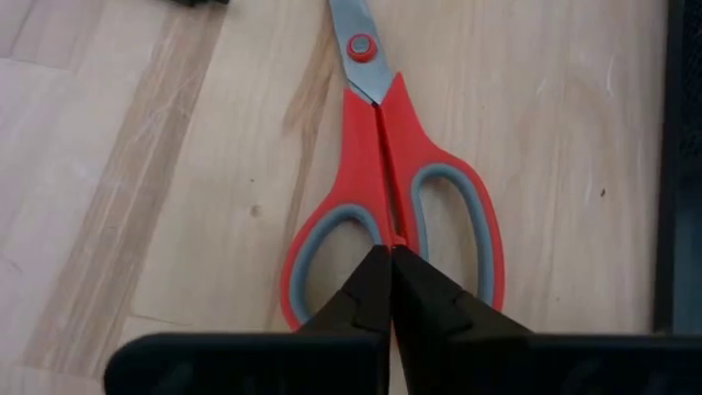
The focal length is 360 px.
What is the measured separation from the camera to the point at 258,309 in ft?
0.407

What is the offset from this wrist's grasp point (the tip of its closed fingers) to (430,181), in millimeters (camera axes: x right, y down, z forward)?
(19, -25, 25)

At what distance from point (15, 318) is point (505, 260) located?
17.2 centimetres

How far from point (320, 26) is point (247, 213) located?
7.9cm

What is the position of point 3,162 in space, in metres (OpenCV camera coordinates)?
(-0.126, -0.013, 0.128)

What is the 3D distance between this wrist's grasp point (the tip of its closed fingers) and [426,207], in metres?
0.032

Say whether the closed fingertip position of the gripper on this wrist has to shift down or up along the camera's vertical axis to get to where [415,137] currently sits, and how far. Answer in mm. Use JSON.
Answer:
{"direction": "up", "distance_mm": 41}

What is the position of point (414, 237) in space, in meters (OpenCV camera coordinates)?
(0.021, 0.013, 0.122)

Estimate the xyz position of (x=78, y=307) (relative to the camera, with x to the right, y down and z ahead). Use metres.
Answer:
(-0.095, 0.038, 0.121)

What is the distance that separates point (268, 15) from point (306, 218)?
0.272 ft

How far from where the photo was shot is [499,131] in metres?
0.139

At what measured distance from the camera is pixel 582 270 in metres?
0.132

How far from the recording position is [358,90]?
13.3cm

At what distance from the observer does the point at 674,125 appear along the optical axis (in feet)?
0.452

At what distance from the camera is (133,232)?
0.126 metres

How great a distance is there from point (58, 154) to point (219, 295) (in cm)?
7.9

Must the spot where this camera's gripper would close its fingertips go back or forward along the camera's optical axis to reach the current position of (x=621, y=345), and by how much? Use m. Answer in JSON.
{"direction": "back", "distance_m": 0.075}

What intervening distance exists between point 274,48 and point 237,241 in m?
0.076

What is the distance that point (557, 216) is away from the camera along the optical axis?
0.441 ft

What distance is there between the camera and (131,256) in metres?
0.125

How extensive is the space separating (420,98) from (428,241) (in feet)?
0.183

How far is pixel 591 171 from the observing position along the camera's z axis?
13.8 cm
